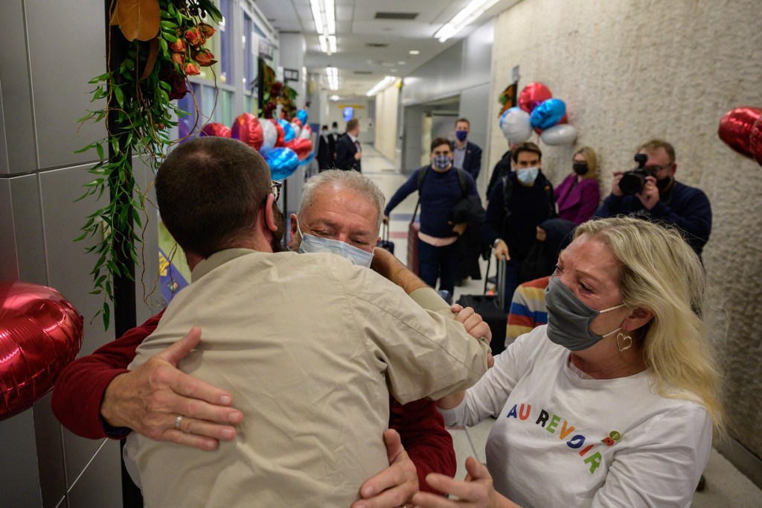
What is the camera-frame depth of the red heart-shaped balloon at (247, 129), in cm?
399.8
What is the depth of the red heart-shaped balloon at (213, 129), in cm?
322.9
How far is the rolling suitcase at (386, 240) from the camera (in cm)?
511.3
